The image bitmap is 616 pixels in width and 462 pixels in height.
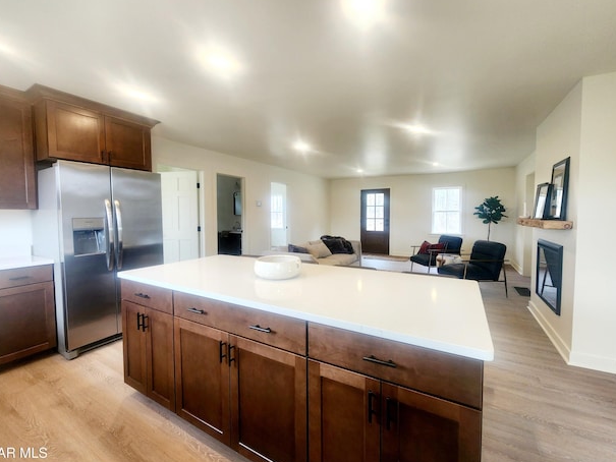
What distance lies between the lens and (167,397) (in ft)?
5.55

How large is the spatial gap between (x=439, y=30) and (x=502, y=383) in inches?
101

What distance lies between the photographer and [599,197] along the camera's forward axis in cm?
232

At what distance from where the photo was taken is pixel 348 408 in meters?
1.09

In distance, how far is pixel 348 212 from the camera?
8.78 metres

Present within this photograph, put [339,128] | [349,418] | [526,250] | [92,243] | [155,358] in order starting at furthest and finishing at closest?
[526,250] > [339,128] > [92,243] > [155,358] > [349,418]

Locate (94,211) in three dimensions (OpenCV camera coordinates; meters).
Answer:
(-2.02, -0.19, 2.58)

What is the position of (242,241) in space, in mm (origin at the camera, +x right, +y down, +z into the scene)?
(-1295, 213, 5462)

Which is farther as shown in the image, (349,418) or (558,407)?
(558,407)

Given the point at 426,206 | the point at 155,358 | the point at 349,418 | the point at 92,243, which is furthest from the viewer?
the point at 426,206

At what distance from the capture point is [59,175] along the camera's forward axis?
2.36 m

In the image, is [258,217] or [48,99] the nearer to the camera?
[48,99]

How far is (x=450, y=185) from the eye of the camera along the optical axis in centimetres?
742

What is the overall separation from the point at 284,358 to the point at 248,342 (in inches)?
8.3

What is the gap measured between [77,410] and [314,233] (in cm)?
665

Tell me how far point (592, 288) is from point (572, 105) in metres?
1.63

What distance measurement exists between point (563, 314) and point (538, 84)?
6.92 ft

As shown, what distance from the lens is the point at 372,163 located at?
19.9 ft

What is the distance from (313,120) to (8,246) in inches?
133

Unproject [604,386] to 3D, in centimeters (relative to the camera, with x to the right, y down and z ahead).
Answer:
(225, 118, 215)

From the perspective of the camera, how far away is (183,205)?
14.7ft

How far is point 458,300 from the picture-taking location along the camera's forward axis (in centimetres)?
129
